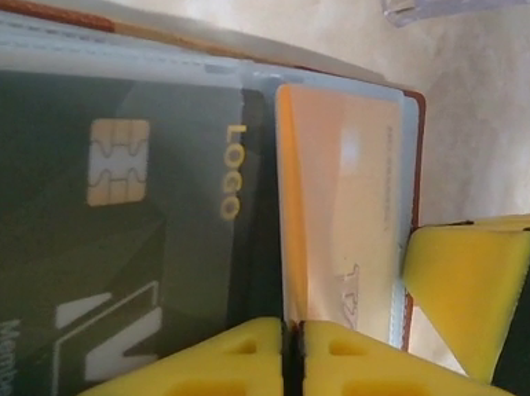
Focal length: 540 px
Relative to the black card near 39,227, is the camera's pointing error a leftward one?
No

Cutting a strip off one side of this photo to lose the gold card near 342,200 but keep the black card near 39,227, which side should I cut, left or right?
Right

If the gold card near 342,200 and the black card near 39,227 swapped places, would the gold card near 342,200 look bigger to the camera afterward?
Yes

